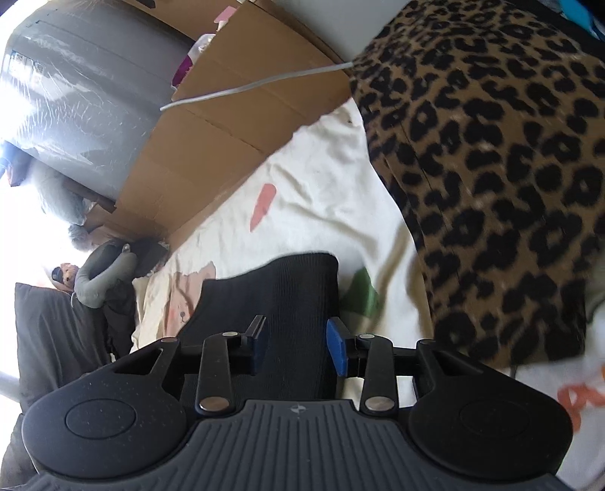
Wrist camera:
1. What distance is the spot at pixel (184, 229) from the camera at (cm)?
roughly 74.3 cm
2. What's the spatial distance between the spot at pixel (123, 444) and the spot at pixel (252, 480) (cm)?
roughly 2.7 cm
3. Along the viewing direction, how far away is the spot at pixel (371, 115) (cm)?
roughly 18.5 cm
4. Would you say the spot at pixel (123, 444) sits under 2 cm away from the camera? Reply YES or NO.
NO
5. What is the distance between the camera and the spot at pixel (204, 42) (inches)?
roughly 13.6 in
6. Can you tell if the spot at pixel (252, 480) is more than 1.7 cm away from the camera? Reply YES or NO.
YES
